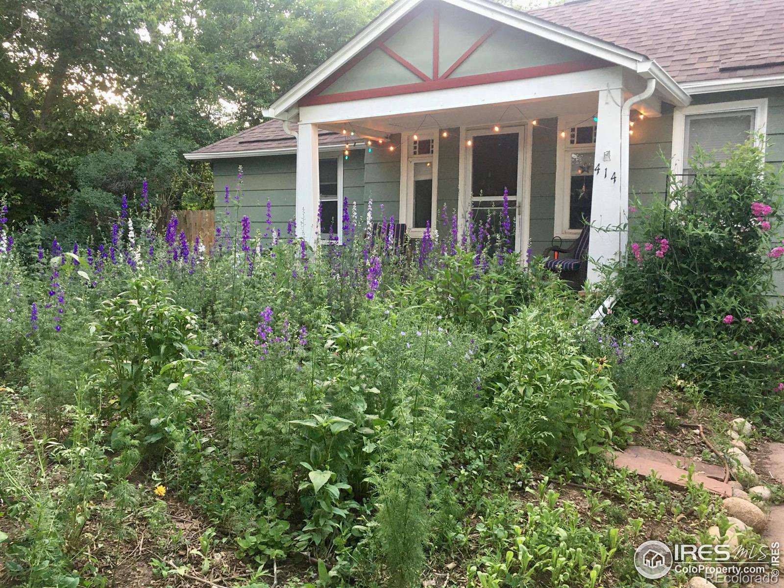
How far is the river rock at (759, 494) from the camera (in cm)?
329.9
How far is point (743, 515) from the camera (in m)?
2.951
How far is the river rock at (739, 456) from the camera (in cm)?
370.3
